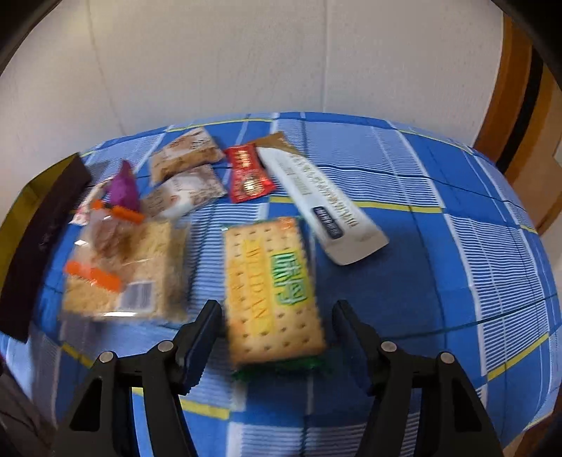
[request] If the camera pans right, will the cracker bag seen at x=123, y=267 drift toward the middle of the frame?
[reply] No.
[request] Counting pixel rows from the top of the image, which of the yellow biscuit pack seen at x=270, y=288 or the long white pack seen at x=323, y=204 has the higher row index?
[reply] The yellow biscuit pack.
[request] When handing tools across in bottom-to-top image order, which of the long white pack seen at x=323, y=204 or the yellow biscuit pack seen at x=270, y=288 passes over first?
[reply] The yellow biscuit pack.
